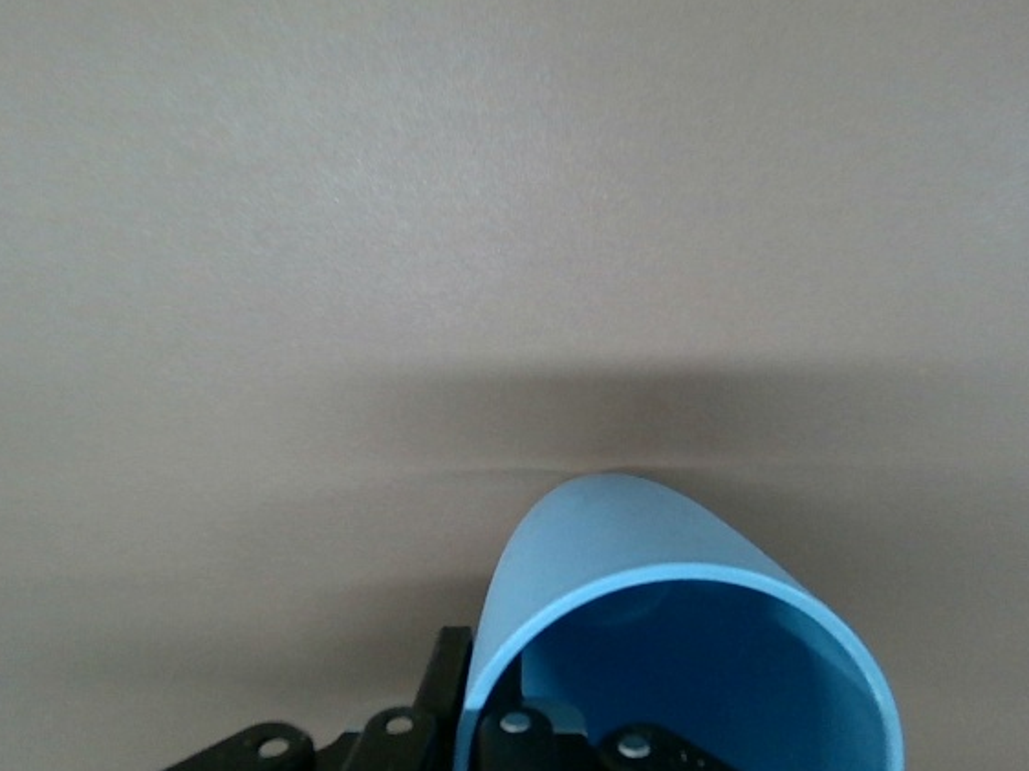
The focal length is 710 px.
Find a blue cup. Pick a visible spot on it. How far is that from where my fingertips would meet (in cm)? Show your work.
Where the fingertips would meet: pixel (475, 670), depth: about 16.4 cm
Blue cup: pixel (643, 614), depth: about 22.4 cm
Forward = object depth - fingertip depth = 22.4 - 16.4 = 6.0 cm
Right of the fingertips: about 4.9 cm
Down from the fingertips: about 0.5 cm
Straight-line distance = sqrt(forward^2 + right^2 + down^2) = sqrt(6.0^2 + 4.9^2 + 0.5^2) = 7.8 cm
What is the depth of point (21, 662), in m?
0.24
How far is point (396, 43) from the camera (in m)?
0.20
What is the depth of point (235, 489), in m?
0.23
